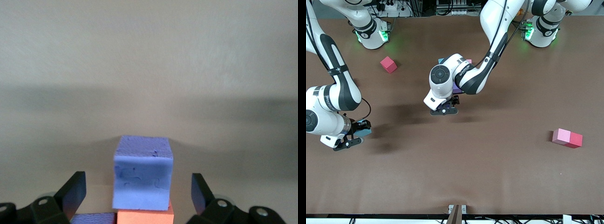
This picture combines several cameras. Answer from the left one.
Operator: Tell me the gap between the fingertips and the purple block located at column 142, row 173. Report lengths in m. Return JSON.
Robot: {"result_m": 0.008}
